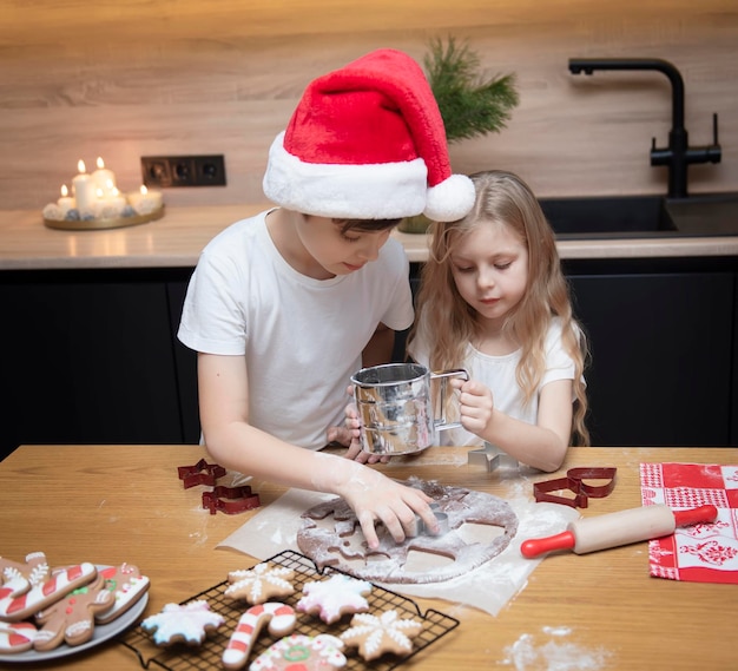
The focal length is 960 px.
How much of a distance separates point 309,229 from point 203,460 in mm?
342

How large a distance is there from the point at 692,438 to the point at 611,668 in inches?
54.8

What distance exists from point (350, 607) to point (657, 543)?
1.15ft

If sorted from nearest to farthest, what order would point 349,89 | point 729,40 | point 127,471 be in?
point 349,89 < point 127,471 < point 729,40

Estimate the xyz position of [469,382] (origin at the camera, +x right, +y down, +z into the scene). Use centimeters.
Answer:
(12, 6, 118)

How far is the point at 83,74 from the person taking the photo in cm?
260

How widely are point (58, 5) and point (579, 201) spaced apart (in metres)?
1.45

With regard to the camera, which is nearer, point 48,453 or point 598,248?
point 48,453

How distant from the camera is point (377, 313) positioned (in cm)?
149

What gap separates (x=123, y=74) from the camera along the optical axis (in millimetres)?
2586

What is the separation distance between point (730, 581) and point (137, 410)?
1.59 m

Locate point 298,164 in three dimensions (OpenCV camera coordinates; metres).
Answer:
(-0.08, -0.20, 1.11)

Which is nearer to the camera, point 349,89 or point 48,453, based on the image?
point 349,89

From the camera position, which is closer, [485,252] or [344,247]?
[344,247]

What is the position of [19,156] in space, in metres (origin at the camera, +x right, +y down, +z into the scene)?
(-0.98, -0.50, 2.71)

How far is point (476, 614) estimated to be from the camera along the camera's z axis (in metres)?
0.90

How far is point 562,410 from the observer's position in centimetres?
135

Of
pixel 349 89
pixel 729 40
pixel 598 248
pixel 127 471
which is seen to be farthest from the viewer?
pixel 729 40

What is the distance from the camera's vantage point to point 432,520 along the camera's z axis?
41.1 inches

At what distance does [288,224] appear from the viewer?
4.53 ft

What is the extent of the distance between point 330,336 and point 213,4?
4.53ft

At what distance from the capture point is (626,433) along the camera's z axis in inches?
83.1

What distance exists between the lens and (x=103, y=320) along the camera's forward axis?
2.19 meters
